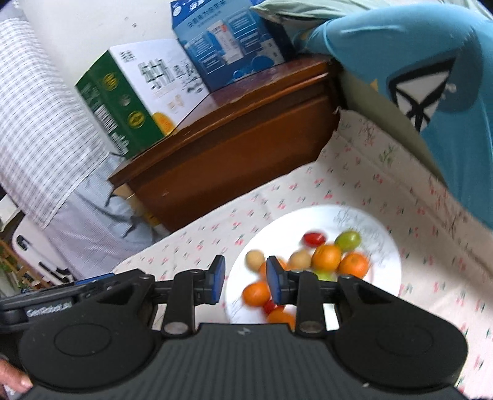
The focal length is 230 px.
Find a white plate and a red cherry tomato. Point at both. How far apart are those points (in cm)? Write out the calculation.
White plate: pixel (279, 238), depth ≈ 30.8 cm
Red cherry tomato: pixel (312, 239), depth ≈ 27.0 cm
Offset in the image plane ≈ 3.5 cm
Depth offset = 30.8 − 27.0 = 3.8 cm
Total distance = √(offset in the image plane² + depth offset²) = √(3.5² + 3.8²) = 5.2 cm
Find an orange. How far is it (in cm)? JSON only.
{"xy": [355, 264], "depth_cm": 20.5}
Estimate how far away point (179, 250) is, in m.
0.41
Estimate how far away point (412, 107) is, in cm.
15.4
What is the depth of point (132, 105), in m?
0.33
